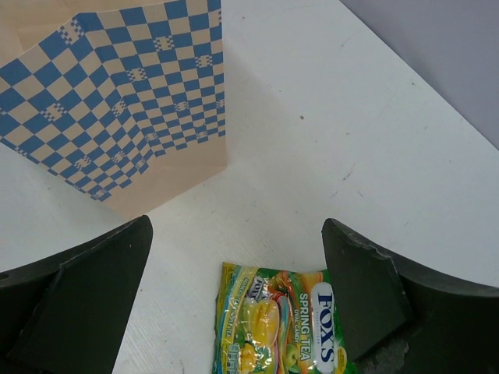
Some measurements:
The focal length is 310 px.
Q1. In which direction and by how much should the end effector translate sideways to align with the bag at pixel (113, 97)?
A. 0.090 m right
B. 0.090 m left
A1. B

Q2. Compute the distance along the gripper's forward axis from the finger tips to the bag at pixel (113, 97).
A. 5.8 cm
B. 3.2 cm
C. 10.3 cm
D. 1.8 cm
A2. C

